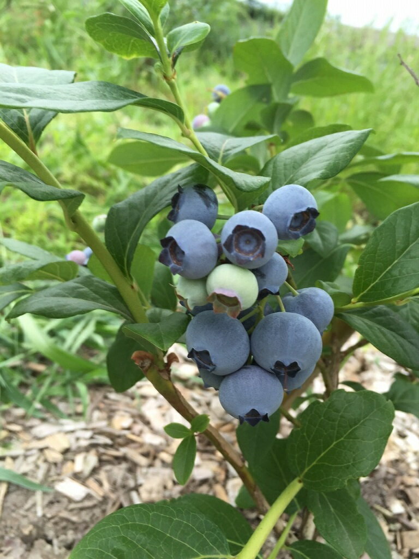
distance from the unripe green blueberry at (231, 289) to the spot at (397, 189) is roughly 143 millimeters
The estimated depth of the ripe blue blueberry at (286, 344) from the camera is 186 millimeters.
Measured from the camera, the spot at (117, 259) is 229 millimeters away.
